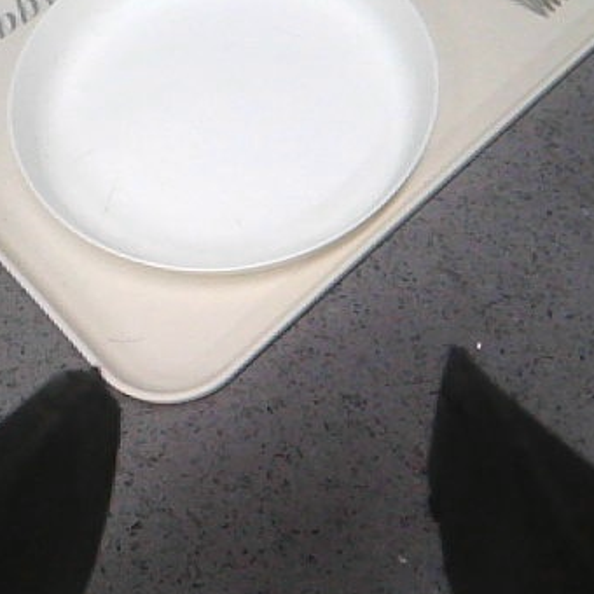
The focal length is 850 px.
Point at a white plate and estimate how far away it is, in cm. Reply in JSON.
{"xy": [224, 98], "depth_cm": 38.4}
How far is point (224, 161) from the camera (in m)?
0.368
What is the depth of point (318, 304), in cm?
33.7
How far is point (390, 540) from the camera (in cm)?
29.3
